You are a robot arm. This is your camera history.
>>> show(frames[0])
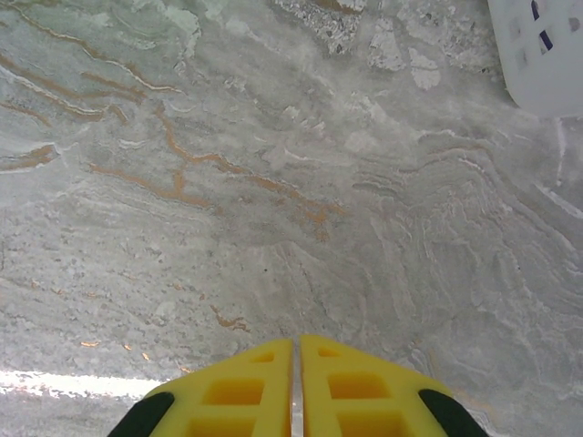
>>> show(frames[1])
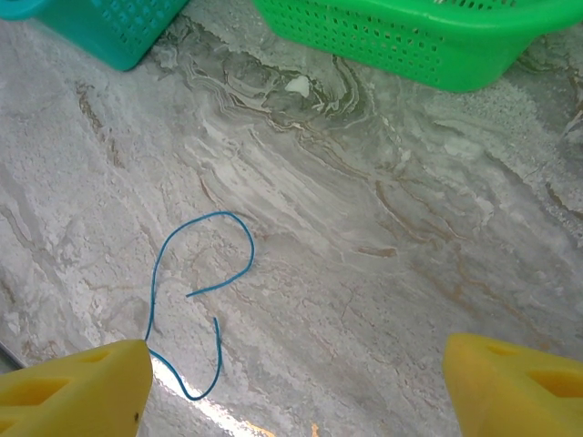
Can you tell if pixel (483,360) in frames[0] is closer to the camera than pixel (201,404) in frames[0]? Nope.
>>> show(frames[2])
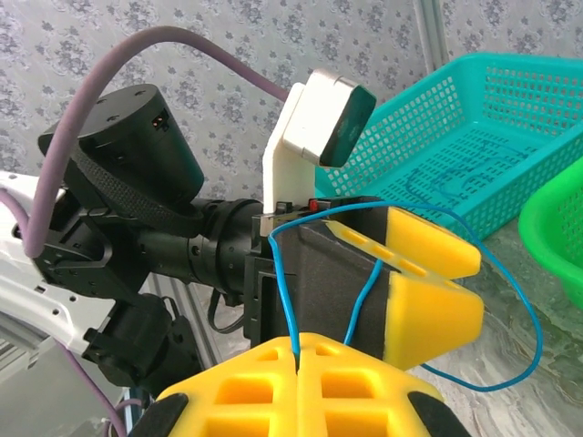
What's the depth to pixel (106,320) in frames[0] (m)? 0.121
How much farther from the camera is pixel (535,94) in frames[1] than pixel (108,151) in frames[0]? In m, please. 0.117
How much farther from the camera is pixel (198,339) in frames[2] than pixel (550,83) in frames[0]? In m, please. 0.392
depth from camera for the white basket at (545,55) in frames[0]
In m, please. 0.109
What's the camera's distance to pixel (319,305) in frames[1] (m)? 0.229
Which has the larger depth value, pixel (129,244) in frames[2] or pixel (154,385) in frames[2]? pixel (154,385) in frames[2]
